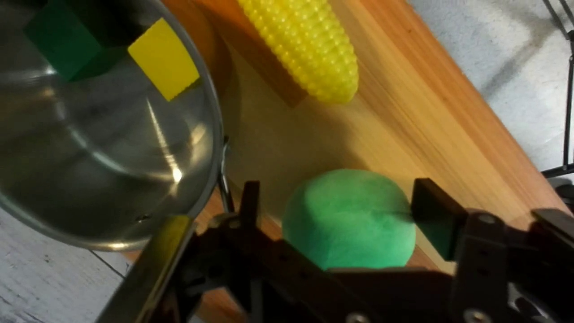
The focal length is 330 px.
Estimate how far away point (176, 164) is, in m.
0.20
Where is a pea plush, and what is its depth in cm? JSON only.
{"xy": [347, 219], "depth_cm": 15.1}
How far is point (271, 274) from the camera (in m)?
0.09
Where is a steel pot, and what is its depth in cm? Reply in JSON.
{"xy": [116, 139], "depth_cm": 20.2}
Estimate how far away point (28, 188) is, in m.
0.17
